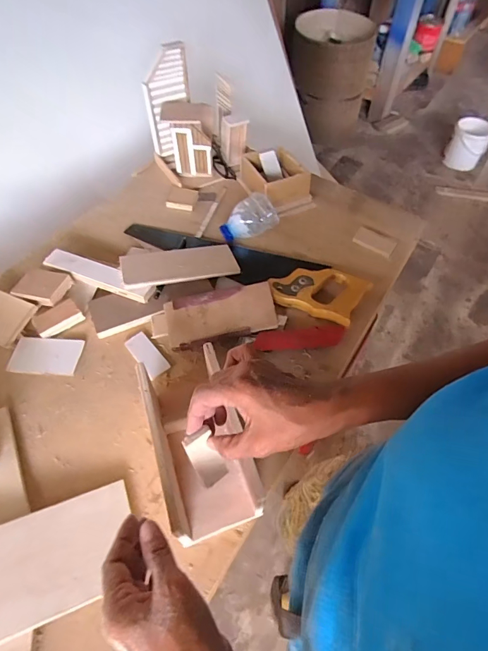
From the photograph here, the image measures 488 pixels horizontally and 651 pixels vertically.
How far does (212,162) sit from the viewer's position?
0.729 m

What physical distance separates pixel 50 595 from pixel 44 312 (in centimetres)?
34.2

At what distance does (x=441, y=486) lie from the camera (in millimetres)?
202

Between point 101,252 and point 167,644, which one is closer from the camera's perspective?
point 167,644

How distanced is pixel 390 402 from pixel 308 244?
39.2 centimetres

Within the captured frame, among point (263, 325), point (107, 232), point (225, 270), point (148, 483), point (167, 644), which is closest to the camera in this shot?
point (167, 644)

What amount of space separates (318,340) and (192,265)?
8.45 inches

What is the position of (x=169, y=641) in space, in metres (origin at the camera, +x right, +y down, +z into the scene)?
(-0.045, 0.190, 0.233)

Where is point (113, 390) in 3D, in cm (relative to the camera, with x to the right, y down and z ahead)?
(-16.7, 8.3, 49.5)

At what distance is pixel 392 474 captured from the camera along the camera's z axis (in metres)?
0.233

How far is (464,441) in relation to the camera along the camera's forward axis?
0.670ft

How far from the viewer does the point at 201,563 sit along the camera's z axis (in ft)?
1.286

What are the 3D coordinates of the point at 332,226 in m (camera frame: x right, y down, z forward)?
(0.150, -0.168, 0.657)

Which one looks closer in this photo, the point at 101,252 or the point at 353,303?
the point at 353,303

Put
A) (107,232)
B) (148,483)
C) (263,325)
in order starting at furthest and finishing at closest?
(107,232), (263,325), (148,483)

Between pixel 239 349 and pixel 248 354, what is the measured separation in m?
0.012

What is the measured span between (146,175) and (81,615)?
0.700 meters

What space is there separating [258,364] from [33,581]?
302 mm

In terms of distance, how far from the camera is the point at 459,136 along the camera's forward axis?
2030 mm

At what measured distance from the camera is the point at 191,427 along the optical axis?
12.64 inches

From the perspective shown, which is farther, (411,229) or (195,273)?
(411,229)

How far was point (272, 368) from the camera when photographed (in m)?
0.324

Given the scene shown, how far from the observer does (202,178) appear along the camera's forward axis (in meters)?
0.737
